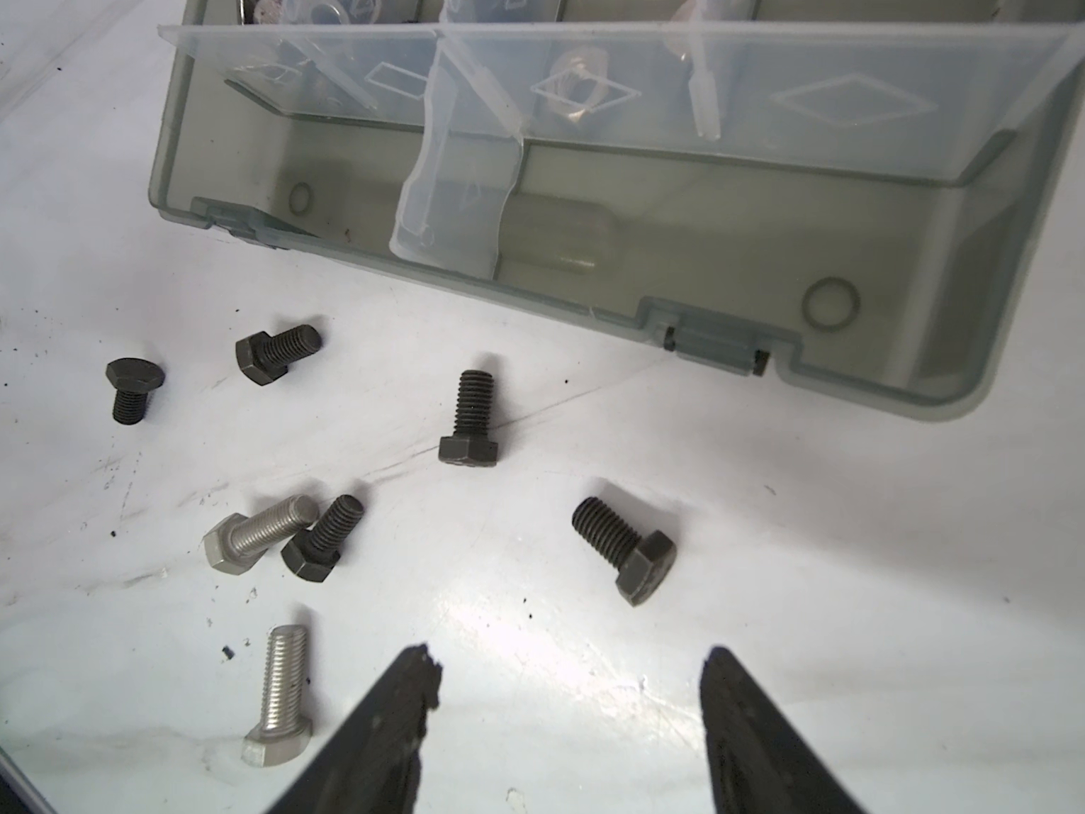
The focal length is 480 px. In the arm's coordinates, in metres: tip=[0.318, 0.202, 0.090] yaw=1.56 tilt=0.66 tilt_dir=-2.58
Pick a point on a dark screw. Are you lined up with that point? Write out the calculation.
Dark screw: pixel (642, 556)
Where the gripper would land if lowered vertically: (626, 589)
Offset right in the picture ≈ 0.005 m
Offset up in the picture ≈ 0.010 m
Picture right, in the arm's axes = (cos(yaw), sin(yaw)) = (cos(1.56), sin(1.56)) = (0.011, 1.000)
Picture up, in the arm's axes = (-sin(yaw), cos(yaw)) = (-1.000, 0.011)
Move = offset right × picture right + offset up × picture up = 0.005 × (0.011, 1.000) + 0.010 × (-1.000, 0.011) = (-0.010, 0.005) m
New position = tip + move = (0.318, 0.202) + (-0.010, 0.005) = (0.308, 0.207) m
Distance to move = √((-0.010)² + 0.005²) = 0.011 m
Lined up (within 0.02 m)? 0.011 < 0.02, so yes
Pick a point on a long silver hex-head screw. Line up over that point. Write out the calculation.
Long silver hex-head screw: pixel (278, 739)
Where the gripper would land if lowered vertically: (626, 589)
Offset right in the picture ≈ -0.157 m
Offset up in the picture ≈ -0.078 m
Picture right, in the arm's axes = (cos(yaw), sin(yaw)) = (cos(1.56), sin(1.56)) = (0.011, 1.000)
Picture up, in the arm's axes = (-sin(yaw), cos(yaw)) = (-1.000, 0.011)
Move = offset right × picture right + offset up × picture up = -0.157 × (0.011, 1.000) + (-0.078) × (-1.000, 0.011) = (0.076, -0.158) m
New position = tip + move = (0.318, 0.202) + (0.076, -0.158) = (0.394, 0.044) m
Distance to move = √(0.076² + (-0.158)²) = 0.175 m
Lined up to begin with (within 0.02 m)? 0.175 ≥ 0.02, so no
